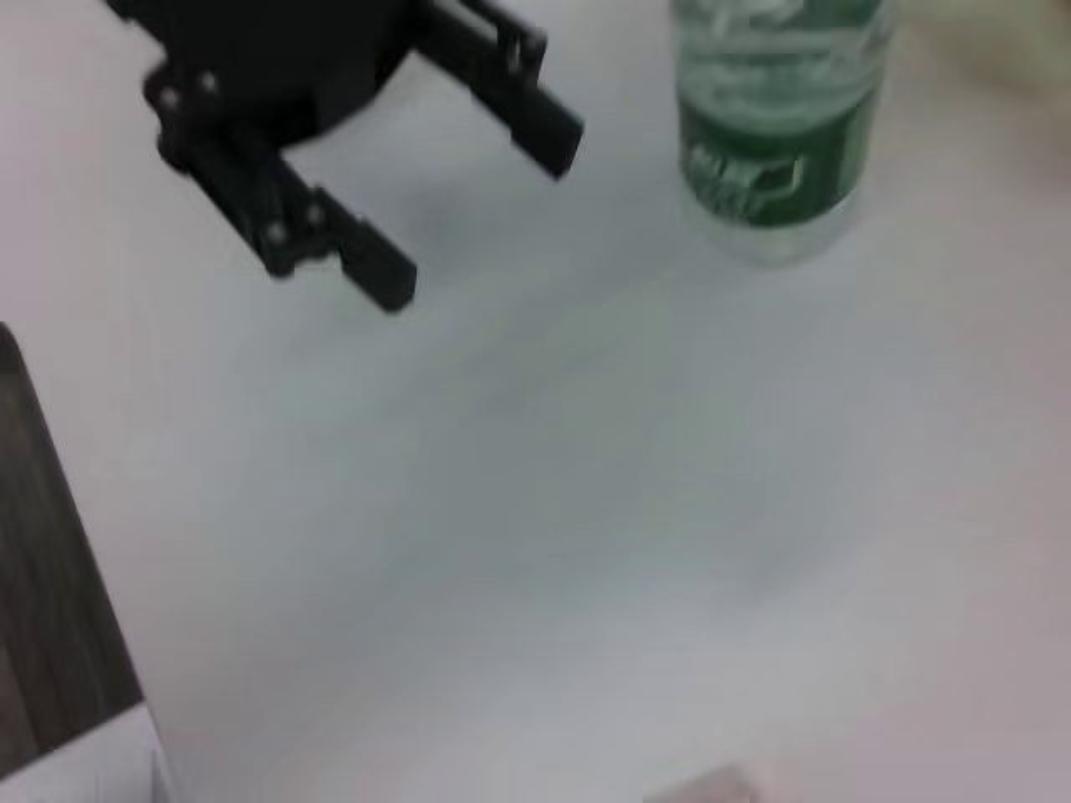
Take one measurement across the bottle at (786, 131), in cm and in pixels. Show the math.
True size ≈ 5.5 cm
Opposite edges: (681, 131), (869, 131)
Size in pixels = 869 - 681 = 188 px
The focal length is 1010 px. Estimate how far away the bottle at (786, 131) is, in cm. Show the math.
Depth = focal length * true size / size in pixels = 1010 * 5.5 / 188 = 29.5 cm
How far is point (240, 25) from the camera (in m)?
0.25
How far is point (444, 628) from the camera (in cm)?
33.3
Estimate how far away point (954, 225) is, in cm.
35.6
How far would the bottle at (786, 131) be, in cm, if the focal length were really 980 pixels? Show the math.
Depth = focal length * true size / size in pixels = 980 * 5.5 / 188 = 28.7 cm
